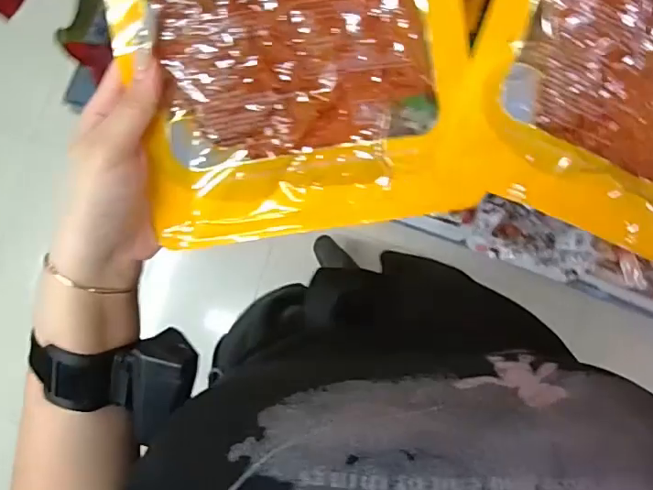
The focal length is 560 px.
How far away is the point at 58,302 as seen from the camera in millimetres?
276

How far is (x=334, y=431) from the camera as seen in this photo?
0.193m

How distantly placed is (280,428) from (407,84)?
0.569 ft

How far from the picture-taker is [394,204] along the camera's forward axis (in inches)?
11.42

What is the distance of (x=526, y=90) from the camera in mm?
266

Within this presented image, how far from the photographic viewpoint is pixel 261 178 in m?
0.286

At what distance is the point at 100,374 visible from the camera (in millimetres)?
289

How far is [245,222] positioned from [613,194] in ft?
0.650

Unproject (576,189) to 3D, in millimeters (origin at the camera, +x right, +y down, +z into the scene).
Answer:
(133, -33, 281)

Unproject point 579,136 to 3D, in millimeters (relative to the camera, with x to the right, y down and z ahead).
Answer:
(130, -60, 269)

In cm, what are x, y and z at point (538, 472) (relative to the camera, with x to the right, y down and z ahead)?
(7.4, 7.7, 17.2)

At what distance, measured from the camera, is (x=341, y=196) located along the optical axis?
288mm

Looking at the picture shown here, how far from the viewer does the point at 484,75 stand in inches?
10.53

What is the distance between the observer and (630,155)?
0.266 m
